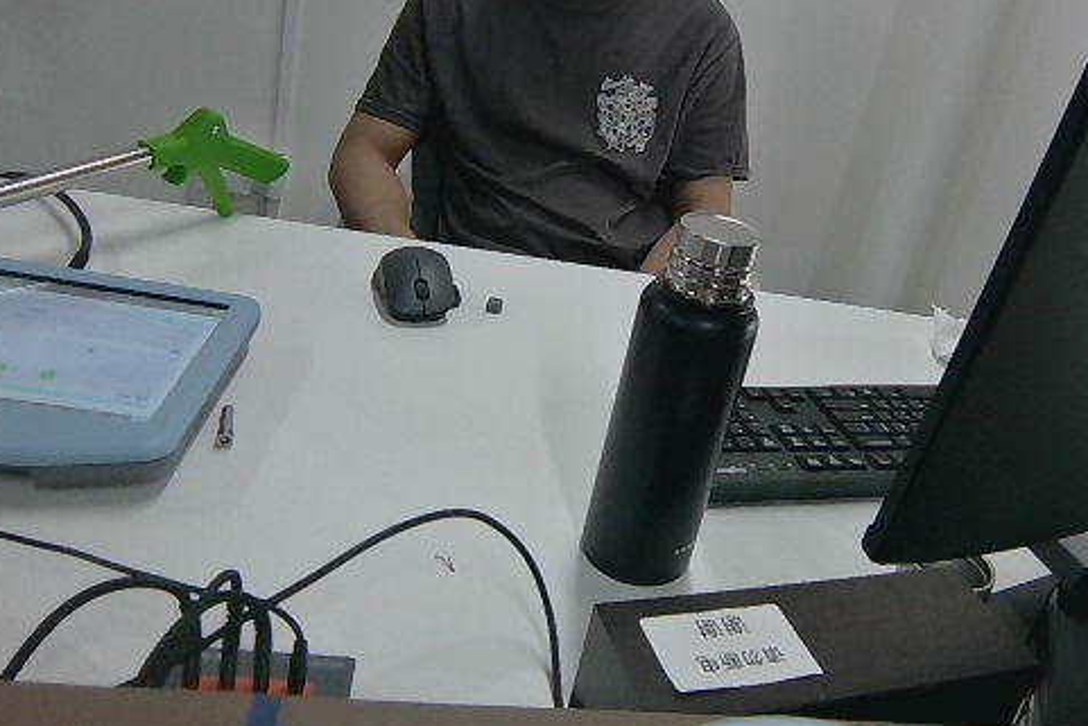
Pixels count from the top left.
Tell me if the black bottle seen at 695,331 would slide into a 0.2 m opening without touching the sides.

yes

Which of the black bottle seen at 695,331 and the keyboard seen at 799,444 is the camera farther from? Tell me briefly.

That's the keyboard.

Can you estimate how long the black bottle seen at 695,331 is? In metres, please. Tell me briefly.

Approximately 0.228 m.

